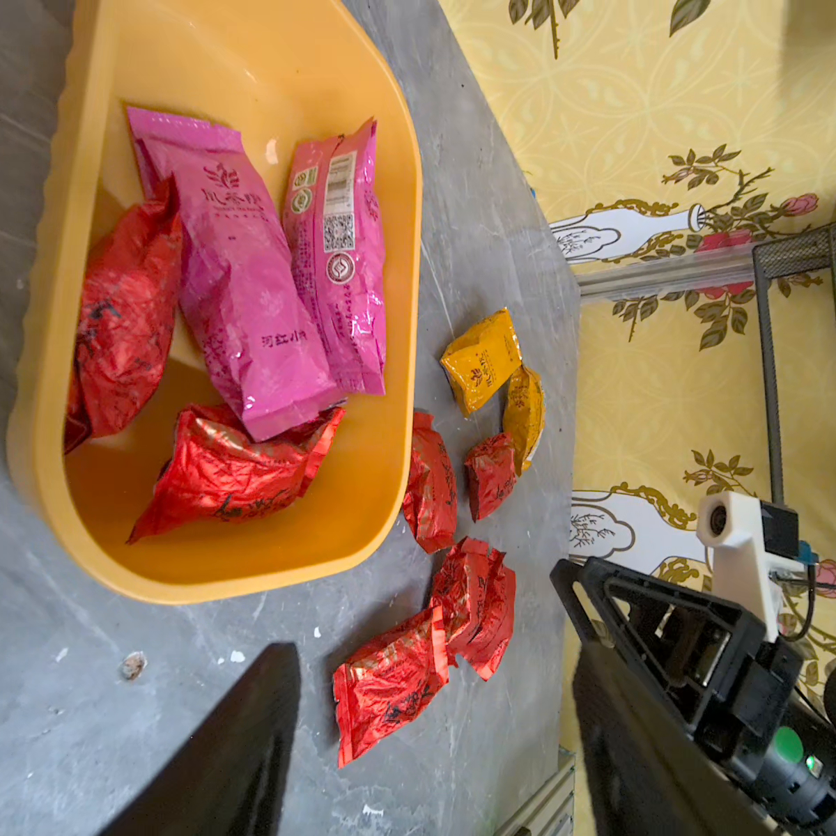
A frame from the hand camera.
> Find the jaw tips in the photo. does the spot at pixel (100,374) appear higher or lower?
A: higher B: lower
A
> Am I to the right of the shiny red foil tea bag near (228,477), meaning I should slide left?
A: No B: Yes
B
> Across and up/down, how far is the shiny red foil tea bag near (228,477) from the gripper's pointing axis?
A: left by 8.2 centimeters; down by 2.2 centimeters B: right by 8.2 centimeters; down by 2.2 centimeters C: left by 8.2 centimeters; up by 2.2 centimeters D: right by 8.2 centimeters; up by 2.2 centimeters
A
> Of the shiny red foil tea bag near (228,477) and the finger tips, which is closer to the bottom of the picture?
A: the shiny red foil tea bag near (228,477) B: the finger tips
B
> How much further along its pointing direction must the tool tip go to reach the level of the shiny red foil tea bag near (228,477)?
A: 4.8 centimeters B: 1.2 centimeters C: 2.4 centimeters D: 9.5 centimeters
D
